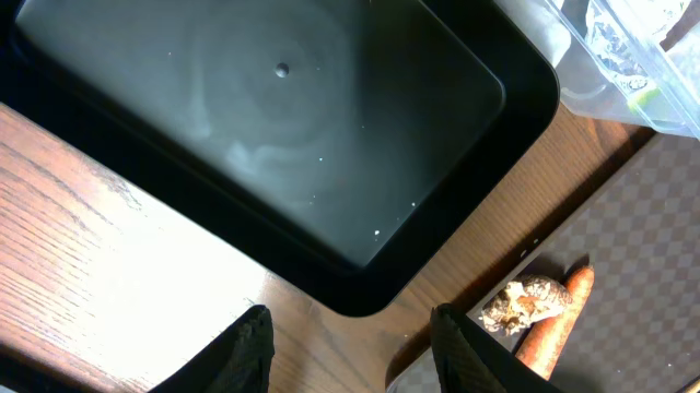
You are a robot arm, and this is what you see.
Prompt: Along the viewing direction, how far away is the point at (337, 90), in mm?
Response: 218 mm.

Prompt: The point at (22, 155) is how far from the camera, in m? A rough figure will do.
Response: 0.21 m.

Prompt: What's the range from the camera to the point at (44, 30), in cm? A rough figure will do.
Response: 19 cm.

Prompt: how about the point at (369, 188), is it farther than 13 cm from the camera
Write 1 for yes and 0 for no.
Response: 1

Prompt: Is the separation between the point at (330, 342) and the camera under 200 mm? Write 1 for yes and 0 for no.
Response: 0

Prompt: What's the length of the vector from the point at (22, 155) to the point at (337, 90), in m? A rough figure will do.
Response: 0.19 m.

